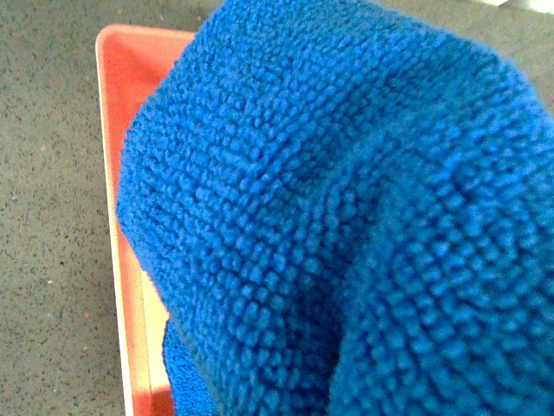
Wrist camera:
The spot at <113, 333> closer than the spot at <264, 219>?
no
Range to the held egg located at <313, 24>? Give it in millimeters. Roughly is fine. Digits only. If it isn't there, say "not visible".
not visible
In this image, is the bright royal-blue fluffy terry towel located at <346, 217> over 100 mm away from the camera? If it isn't there, say "not visible".
no
Is the spot at <24, 224> more in the foreground than the spot at <294, 145>?
no
